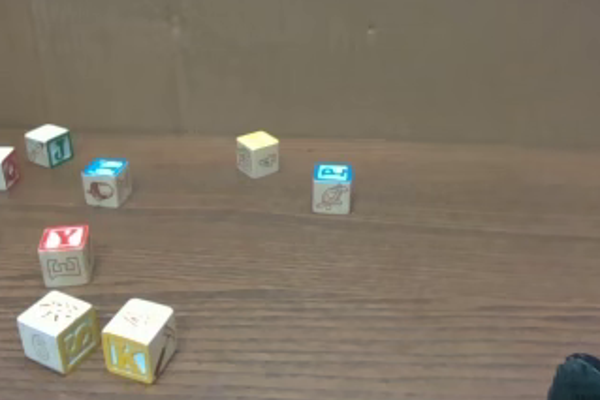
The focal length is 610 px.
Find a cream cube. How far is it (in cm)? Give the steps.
Pixel: (59, 322)
Edge pixels: (28, 357), (87, 305)
Size in the image = √((87 - 28)² + (357 - 305)²) = 79 px
Actual size ≈ 4.5 cm
Depth = focal length × actual size / size in the image = 610 × 4.5 / 79 = 34.7 cm
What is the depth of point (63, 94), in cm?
65.9
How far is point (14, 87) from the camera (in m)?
0.67
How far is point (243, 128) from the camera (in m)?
0.65
